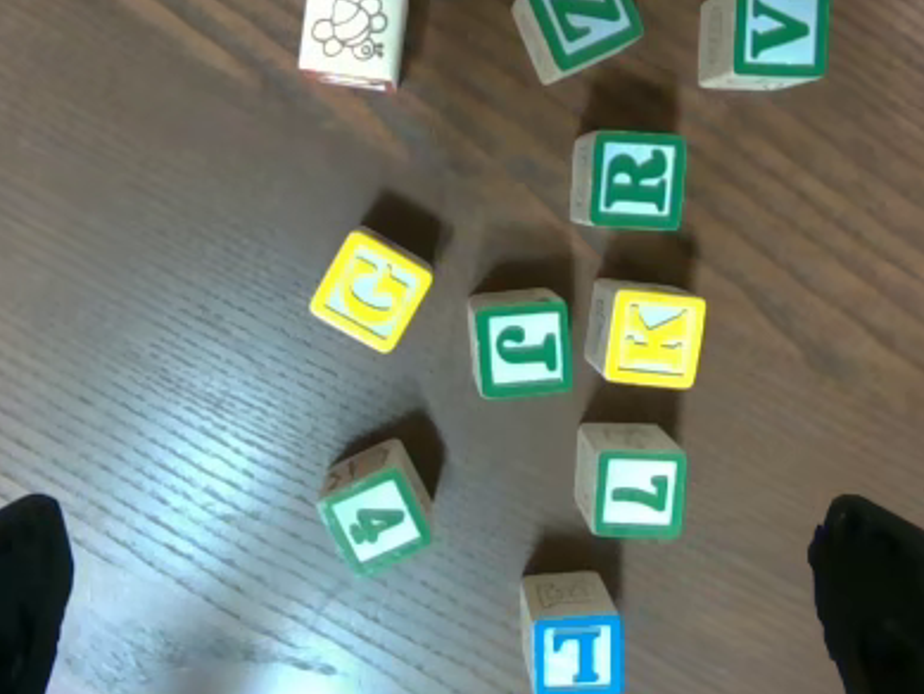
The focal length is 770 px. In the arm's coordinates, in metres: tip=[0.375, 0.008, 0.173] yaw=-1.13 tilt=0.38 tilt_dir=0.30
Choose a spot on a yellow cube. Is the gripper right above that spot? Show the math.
Yellow cube: pixel (374, 284)
Spot straight below the gripper: (405, 337)
Error right in the picture ≈ -0.010 m
Error up in the picture ≈ 0.017 m
Picture right, in the arm's axes = (cos(yaw), sin(yaw)) = (cos(-1.13), sin(-1.13)) = (0.427, -0.904)
Picture up, in the arm's axes = (-sin(yaw), cos(yaw)) = (0.904, 0.427)
Move = error right × picture right + error up × picture up = -0.010 × (0.427, -0.904) + 0.017 × (0.904, 0.427) = (0.011, 0.016) m
Goal = tip + move = (0.375, 0.008) + (0.011, 0.016) = (0.386, 0.024) m
Distance to move = √(0.011² + 0.016²) = 0.019 m
Lined up (within 0.02 m)? 0.019 < 0.02, so yes
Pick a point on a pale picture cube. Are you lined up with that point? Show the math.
Pale picture cube: pixel (359, 5)
Spot straight below the gripper: (405, 337)
Error right in the picture ≈ -0.015 m
Error up in the picture ≈ 0.102 m
Picture right, in the arm's axes = (cos(yaw), sin(yaw)) = (cos(-1.13), sin(-1.13)) = (0.427, -0.904)
Picture up, in the arm's axes = (-sin(yaw), cos(yaw)) = (0.904, 0.427)
Move = error right × picture right + error up × picture up = -0.015 × (0.427, -0.904) + 0.102 × (0.904, 0.427) = (0.086, 0.057) m
Goal = tip + move = (0.375, 0.008) + (0.086, 0.057) = (0.461, 0.065) m
Distance to move = √(0.086² + 0.057²) = 0.103 m
Lined up (within 0.02 m)? 0.103 ≥ 0.02, so no
